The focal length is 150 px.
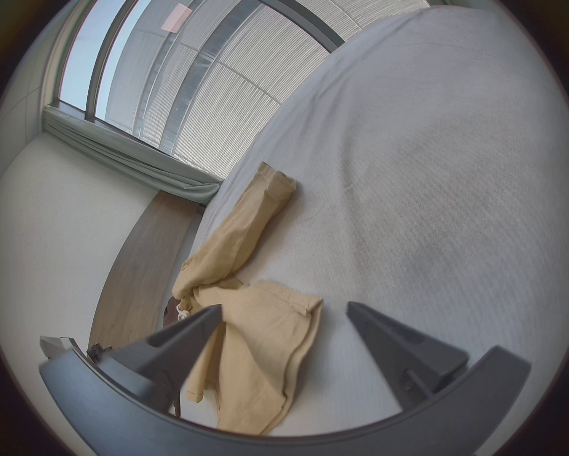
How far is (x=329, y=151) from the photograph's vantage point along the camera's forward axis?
0.16 metres

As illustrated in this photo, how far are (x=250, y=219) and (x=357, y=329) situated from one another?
0.449ft

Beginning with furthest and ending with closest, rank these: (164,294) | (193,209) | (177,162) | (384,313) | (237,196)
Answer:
(193,209)
(177,162)
(164,294)
(237,196)
(384,313)

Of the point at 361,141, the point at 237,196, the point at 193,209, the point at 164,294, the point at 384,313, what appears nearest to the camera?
the point at 384,313

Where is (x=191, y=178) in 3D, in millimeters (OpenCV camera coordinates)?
(-734, -400, 1088)

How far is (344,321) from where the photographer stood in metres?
0.08

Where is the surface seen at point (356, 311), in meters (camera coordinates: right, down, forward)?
(0.038, 0.042, 0.069)

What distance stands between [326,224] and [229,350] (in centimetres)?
18.1

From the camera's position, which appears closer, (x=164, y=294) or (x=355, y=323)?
(x=355, y=323)

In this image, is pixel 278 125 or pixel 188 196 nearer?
pixel 278 125

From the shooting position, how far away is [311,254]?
0.391 feet

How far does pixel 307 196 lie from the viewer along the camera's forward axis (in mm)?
156

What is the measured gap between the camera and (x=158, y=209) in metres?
1.02

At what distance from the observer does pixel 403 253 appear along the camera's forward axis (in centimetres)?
6.5

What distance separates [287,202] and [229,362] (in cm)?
20.4

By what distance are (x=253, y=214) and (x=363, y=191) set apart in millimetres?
111

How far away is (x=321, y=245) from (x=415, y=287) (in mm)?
70

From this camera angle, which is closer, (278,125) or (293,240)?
(293,240)

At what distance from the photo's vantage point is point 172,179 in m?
1.02

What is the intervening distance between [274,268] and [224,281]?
106mm

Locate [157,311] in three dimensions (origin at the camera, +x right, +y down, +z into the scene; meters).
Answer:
(-0.759, 0.497, 0.695)

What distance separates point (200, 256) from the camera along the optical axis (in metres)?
0.33

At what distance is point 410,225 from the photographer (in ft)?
0.22
